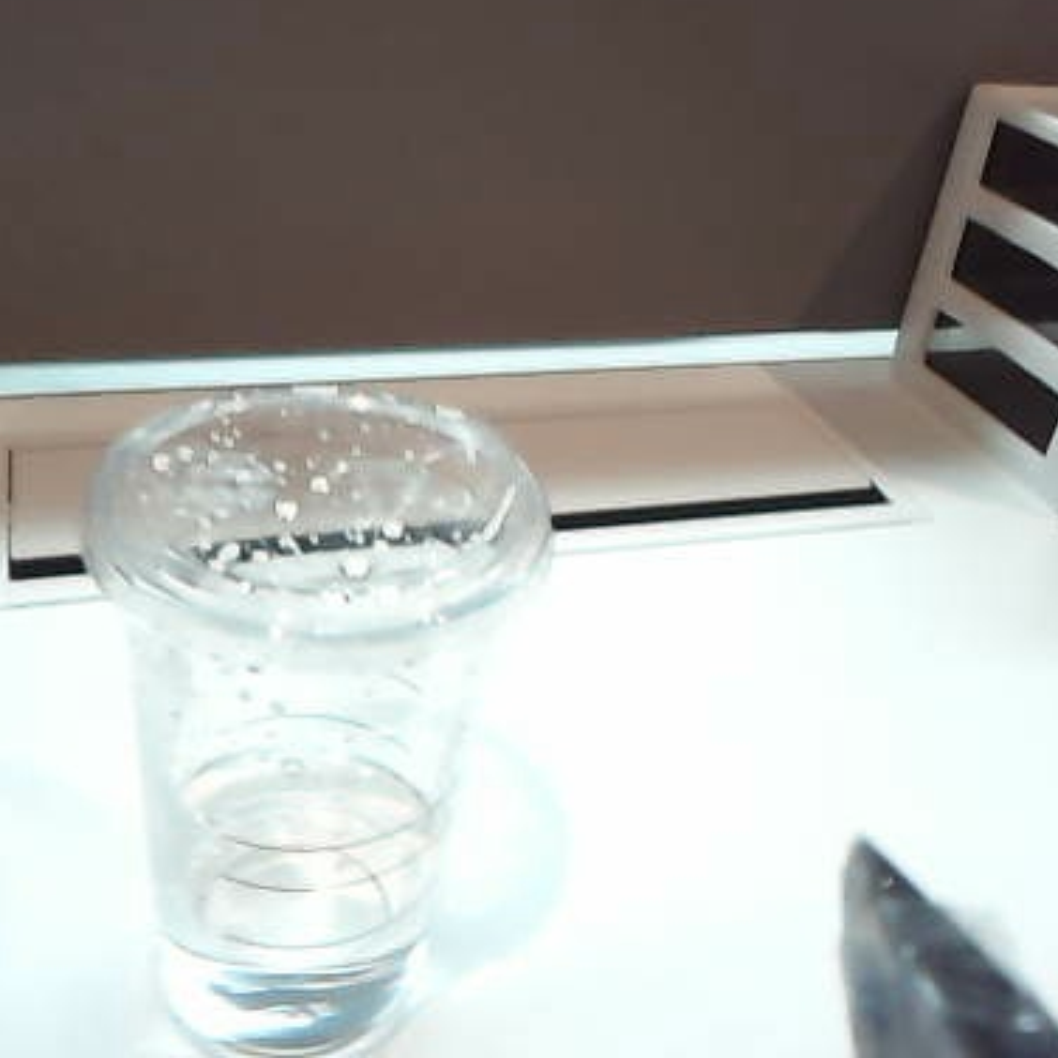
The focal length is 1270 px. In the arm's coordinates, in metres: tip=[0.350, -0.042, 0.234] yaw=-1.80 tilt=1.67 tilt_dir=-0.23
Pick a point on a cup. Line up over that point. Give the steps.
Cup: at (313, 693)
Where the gripper would land: below the picture
Gap right in the picture ≈ -0.015 m
Gap up in the picture ≈ 0.125 m
Picture right, in the arm's axes = (cos(yaw), sin(yaw)) = (cos(-1.80), sin(-1.80)) = (-0.227, -0.974)
Picture up, in the arm's axes = (-sin(yaw), cos(yaw)) = (0.974, -0.227)
Move = gap right × picture right + gap up × picture up = -0.015 × (-0.227, -0.974) + 0.125 × (0.974, -0.227) = (0.125, -0.014) m
New position = tip + move = (0.350, -0.042) + (0.125, -0.014) = (0.475, -0.056) m
Length of the move = √(0.125² + (-0.014)²) = 0.126 m
Lined up to begin with (within 0.02 m)? 0.126 ≥ 0.02, so no
